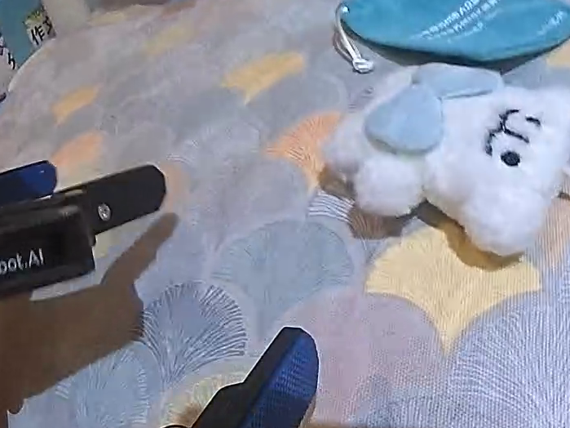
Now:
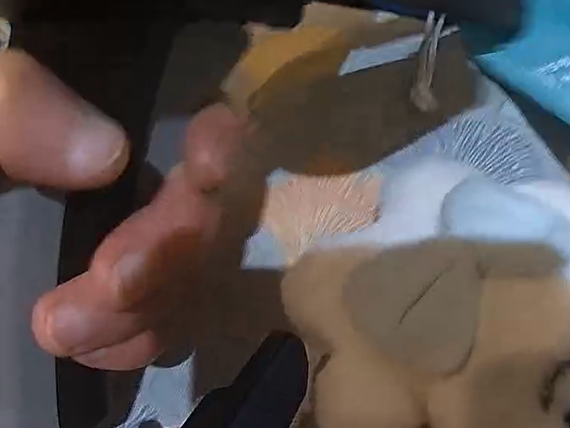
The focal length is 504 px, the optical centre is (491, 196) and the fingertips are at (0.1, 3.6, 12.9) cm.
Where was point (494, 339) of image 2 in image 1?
[454, 125]
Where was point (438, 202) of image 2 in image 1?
[401, 74]
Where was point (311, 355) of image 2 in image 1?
[347, 175]
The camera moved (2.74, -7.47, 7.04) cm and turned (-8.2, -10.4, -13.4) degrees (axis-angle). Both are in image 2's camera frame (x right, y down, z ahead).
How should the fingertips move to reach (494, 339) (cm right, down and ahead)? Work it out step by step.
In image 1: (454, 125)
Lens distortion: small
With the camera's turn undone = (454, 125) rotated by (8.2, 10.4, 13.4) degrees = (572, 53)
Shift in y = 53 - 339 = -286 px
Pixels from centre = 53 - 196 = -143 px
Depth = (focal length * move down - pixels from centre * move ahead) / shift = (504 * (-7.47) - (-143) * 7.04) / (-286) = (-3764.88 - (-1006.72)) / (-286) = -2758.16 / (-286) = 9.6 cm
Right of the camera = (x - centre x) * depth / focal length = (494 - 491) * 9.6 / 504 = 0.1 cm
Down from the camera = (y - centre y) * depth / focal length = (339 - 196) * 9.6 / 504 = 2.7 cm
Offset = (right, down, depth) - fingertips = (0.1, 2.7, 9.6) - (0.1, 3.6, 12.9) = (0.0, -0.9, -3.3) cm
Between the fingers? maybe
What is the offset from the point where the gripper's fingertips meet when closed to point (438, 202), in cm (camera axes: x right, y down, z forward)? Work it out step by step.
In image 1: (401, 74)
Lens distortion: small
With the camera's turn undone = (401, 74) rotated by (8.2, 10.4, 13.4) degrees = (531, -11)
Shift in y = -11 - 202 = -213 px
Pixels from centre = -11 - 196 = -207 px
Depth = (focal length * move down - pixels from centre * move ahead) / shift = (504 * (-7.47) - (-207) * 7.04) / (-213) = (-3764.88 - (-1457.28)) / (-213) = -2307.6 / (-213) = 10.8 cm
Right of the camera = (x - centre x) * depth / focal length = (438 - 491) * 10.8 / 504 = -1.1 cm
Down from the camera = (y - centre y) * depth / focal length = (202 - 196) * 10.8 / 504 = 0.1 cm
Offset = (right, down, depth) - fingertips = (-1.1, 0.1, 10.8) - (0.1, 3.6, 12.9) = (-1.2, -3.5, -2.1) cm
Between the fingers? no
